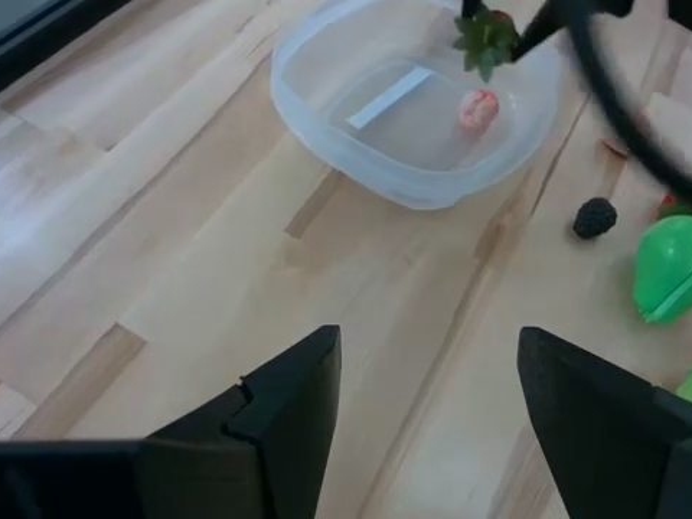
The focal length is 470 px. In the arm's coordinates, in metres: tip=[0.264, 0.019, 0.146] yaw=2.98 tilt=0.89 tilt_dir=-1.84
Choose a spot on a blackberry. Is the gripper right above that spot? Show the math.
Blackberry: pixel (594, 221)
Spot straight below the gripper: (373, 448)
Error right in the picture: about 0.133 m
Error up in the picture: about 0.131 m
Picture right, in the arm's axes = (cos(yaw), sin(yaw)) = (cos(2.98), sin(2.98)) = (-0.987, 0.161)
Picture up, in the arm's axes = (-sin(yaw), cos(yaw)) = (-0.161, -0.987)
Move = error right * picture right + error up * picture up = 0.133 * (-0.987, 0.161) + 0.131 * (-0.161, -0.987) = (-0.152, -0.108) m
New position = tip + move = (0.264, 0.019) + (-0.152, -0.108) = (0.112, -0.089) m
Distance to move = sqrt((-0.152)^2 + (-0.108)^2) = 0.186 m
Lined up (within 0.02 m)? 0.186 >= 0.02, so no
